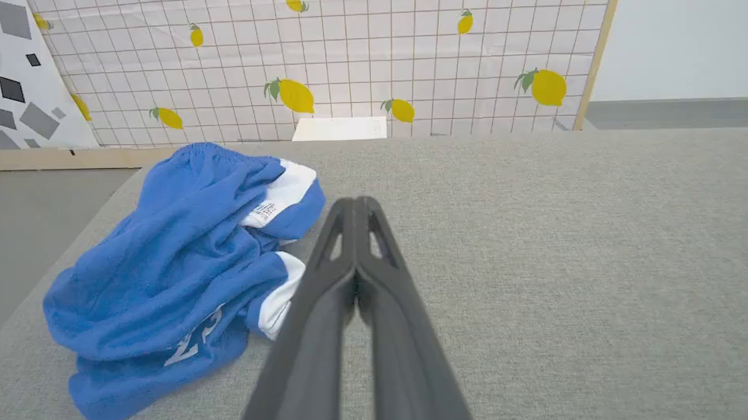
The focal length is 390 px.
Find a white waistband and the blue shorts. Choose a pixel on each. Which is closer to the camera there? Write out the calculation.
White waistband: at (292, 186), depth: about 30.6 cm
Blue shorts: at (175, 267), depth: about 23.6 cm
Depths: 23.6 < 30.6
Closer: blue shorts
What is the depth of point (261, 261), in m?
0.24
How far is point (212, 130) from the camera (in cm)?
101.7
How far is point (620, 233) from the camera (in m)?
0.29
